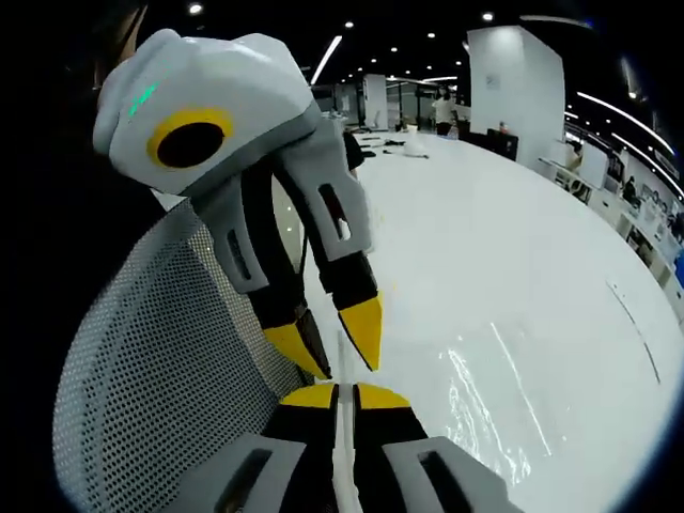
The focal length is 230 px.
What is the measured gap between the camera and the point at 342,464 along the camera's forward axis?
0.130 meters

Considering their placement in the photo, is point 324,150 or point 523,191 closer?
point 324,150

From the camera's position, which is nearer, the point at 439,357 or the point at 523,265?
the point at 439,357

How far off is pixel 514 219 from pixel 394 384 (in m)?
0.453

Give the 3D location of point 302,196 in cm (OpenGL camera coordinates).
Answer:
(-1.8, 3.4, -9.5)

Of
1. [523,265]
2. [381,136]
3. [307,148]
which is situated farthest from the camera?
[381,136]

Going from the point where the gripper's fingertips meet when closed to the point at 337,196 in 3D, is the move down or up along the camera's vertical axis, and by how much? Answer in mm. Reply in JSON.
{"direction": "up", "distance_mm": 89}

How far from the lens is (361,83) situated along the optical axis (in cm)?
433.4

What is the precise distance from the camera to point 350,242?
0.325 feet

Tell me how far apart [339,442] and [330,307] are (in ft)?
0.485

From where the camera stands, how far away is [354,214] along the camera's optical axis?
9.5 centimetres

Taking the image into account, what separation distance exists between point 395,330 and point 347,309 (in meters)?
0.133

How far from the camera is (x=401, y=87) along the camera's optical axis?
417.8 centimetres

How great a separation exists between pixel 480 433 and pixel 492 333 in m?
0.112

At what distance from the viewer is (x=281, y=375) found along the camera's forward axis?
190 millimetres

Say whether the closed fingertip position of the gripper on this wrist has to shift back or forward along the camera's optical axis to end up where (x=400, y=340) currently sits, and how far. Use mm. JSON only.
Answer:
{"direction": "forward", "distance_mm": 87}

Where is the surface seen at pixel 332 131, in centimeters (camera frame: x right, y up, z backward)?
(-0.4, 6.1, -8.3)

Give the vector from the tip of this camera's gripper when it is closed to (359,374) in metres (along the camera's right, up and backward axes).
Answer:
(0.004, -0.036, -0.063)

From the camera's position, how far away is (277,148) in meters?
0.083

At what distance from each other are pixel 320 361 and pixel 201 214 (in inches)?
4.14

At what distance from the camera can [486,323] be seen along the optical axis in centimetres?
21.5

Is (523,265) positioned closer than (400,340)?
No

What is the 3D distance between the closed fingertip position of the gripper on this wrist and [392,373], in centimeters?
7.9

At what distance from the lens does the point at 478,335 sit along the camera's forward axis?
206mm

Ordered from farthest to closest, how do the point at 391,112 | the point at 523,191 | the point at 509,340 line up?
the point at 391,112, the point at 523,191, the point at 509,340

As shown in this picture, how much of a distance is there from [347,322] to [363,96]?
6389 mm

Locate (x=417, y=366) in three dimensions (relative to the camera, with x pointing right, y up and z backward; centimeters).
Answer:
(7.0, -8.7, -19.2)
